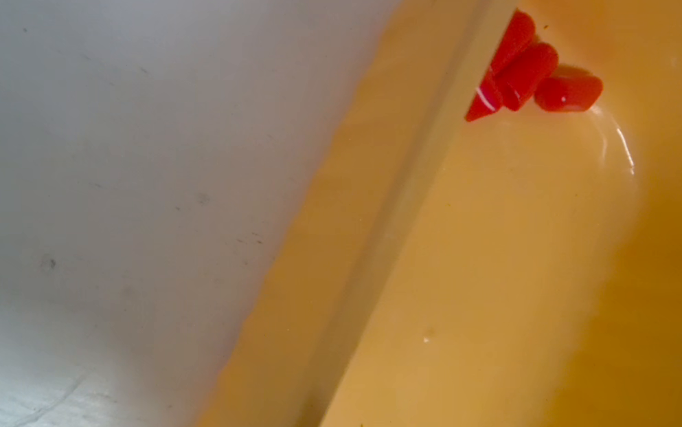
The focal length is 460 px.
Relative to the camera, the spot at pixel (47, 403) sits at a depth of 11.5 centimetres.
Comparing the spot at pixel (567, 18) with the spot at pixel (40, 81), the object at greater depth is the spot at pixel (567, 18).
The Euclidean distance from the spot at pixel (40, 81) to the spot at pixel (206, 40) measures 4.5 centimetres.
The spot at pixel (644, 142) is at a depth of 20.7 centimetres.
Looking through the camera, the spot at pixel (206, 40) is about 12.6 centimetres away.
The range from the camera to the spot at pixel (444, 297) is 17.8 centimetres.
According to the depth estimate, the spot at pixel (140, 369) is 12.7 centimetres from the camera.
